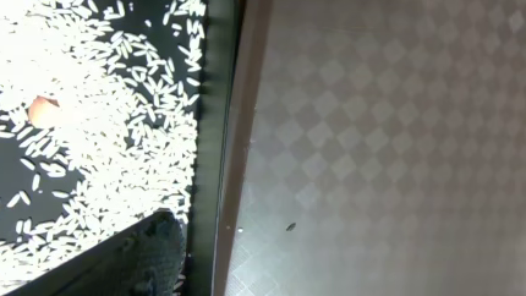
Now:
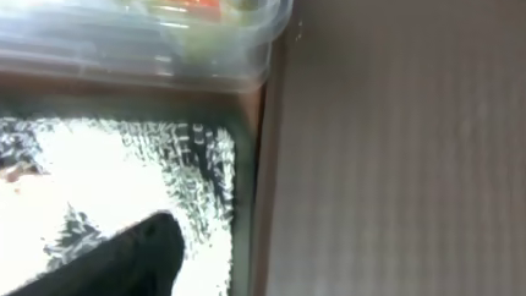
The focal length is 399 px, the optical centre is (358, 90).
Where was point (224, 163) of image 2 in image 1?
[190, 35]
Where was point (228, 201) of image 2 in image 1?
[193, 88]
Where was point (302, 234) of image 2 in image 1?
[292, 138]
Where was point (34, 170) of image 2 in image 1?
out of view
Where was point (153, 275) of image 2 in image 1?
on the gripper
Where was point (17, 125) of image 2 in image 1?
out of view
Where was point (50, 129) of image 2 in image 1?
out of view
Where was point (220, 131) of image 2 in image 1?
out of view
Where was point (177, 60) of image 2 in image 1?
out of view
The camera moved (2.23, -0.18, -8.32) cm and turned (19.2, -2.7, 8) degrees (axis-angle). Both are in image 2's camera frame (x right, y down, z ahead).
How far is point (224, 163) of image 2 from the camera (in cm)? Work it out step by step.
In image 1: (190, 35)
Lens distortion: small
Corrected for the turn = (190, 35) rotated by (-19.2, 2.7, -8) degrees = (212, 192)
Parallax in y = 192 - 163 = 29 px
Pixels from centre = 192 - 90 = 102 px
Depth = (focal length * move down - pixels from centre * move ahead) / parallax = (399 * (-0.18) - 102 * (-8.32)) / 29 = (-71.82 - (-848.64)) / 29 = 776.82 / 29 = 26.8 cm
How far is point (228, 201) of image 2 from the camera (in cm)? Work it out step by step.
In image 1: (193, 88)
Lens distortion: small
Corrected for the turn = (193, 88) rotated by (-19.2, 2.7, -8) degrees = (216, 249)
Parallax in y = 249 - 201 = 48 px
Pixels from centre = 249 - 90 = 159 px
Depth = (focal length * move down - pixels from centre * move ahead) / parallax = (399 * (-0.18) - 159 * (-8.32)) / 48 = (-71.82 - (-1322.88)) / 48 = 1251.06 / 48 = 26.1 cm
